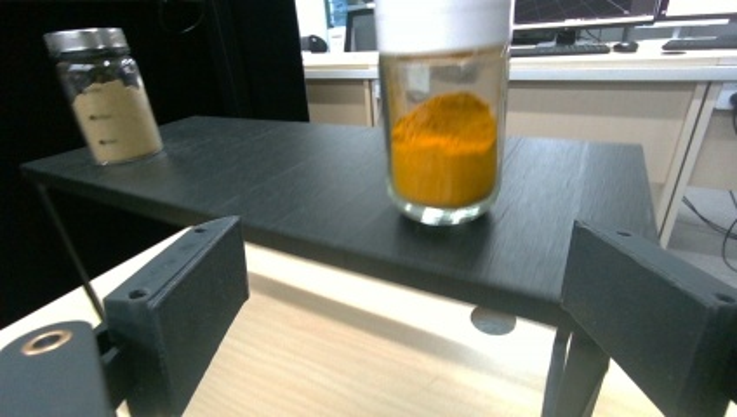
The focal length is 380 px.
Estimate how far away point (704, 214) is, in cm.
165.4
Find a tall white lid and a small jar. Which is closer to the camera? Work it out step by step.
Tall white lid: pixel (421, 25), depth: about 16.9 cm
Small jar: pixel (101, 80), depth: about 37.1 cm
Comparison: 16.9 < 37.1
Answer: tall white lid
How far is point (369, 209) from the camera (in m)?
0.249
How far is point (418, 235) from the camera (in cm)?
21.2
